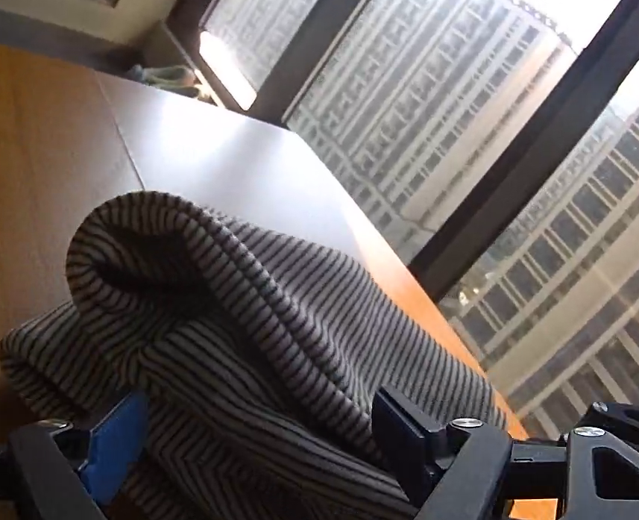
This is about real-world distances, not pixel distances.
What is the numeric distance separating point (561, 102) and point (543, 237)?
260mm

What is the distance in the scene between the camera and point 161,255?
0.173m

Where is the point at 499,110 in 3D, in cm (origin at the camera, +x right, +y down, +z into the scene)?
(39.3, -31.8, 111.8)

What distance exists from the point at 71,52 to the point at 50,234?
1785 millimetres

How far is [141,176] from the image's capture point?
396 millimetres

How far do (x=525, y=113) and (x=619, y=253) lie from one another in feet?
1.153

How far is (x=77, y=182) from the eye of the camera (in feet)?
1.116

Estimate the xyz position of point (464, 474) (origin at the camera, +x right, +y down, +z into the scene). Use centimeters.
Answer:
(2.5, 3.5, 8.4)

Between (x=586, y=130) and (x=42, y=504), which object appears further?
(x=586, y=130)

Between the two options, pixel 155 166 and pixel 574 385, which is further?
pixel 574 385

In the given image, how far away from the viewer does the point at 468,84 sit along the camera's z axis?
117.8 centimetres

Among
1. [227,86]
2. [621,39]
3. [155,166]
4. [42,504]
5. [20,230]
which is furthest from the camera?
[227,86]

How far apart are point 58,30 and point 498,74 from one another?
1.564 metres

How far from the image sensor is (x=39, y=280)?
258 millimetres

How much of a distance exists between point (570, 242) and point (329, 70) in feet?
2.780

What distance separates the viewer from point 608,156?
0.932 meters

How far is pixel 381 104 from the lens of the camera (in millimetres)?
1354

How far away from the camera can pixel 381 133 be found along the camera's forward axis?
1350 millimetres

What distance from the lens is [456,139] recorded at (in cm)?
119.2

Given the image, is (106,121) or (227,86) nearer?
(106,121)

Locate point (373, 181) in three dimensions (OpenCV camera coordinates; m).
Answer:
(0.136, -0.192, 1.354)

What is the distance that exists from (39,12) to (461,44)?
4.860 feet

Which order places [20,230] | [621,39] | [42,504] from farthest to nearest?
[621,39] → [20,230] → [42,504]
